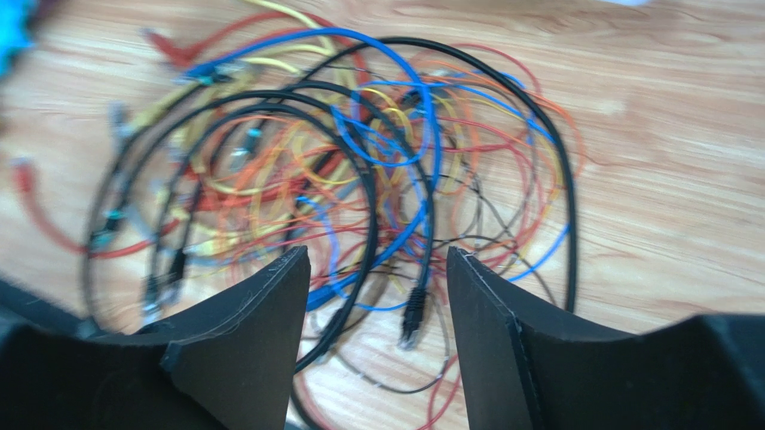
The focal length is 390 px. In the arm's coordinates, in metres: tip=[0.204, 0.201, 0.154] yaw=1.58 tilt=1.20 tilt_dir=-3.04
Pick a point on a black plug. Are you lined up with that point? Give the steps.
Black plug: at (413, 313)
Spot straight below the gripper: (420, 291)
Error right in the picture: about -0.005 m
Error up in the picture: about -0.014 m
Picture right, in the arm's axes = (cos(yaw), sin(yaw)) = (cos(1.58), sin(1.58)) = (-0.009, 1.000)
Picture up, in the arm's axes = (-sin(yaw), cos(yaw)) = (-1.000, -0.009)
Move = error right * picture right + error up * picture up = -0.005 * (-0.009, 1.000) + (-0.014) * (-1.000, -0.009) = (0.014, -0.005) m
New position = tip + move = (0.204, 0.201) + (0.014, -0.005) = (0.218, 0.196) m
Length of the move = sqrt(0.014^2 + (-0.005)^2) = 0.015 m
Lined up (within 0.02 m)? 0.015 < 0.02, so yes
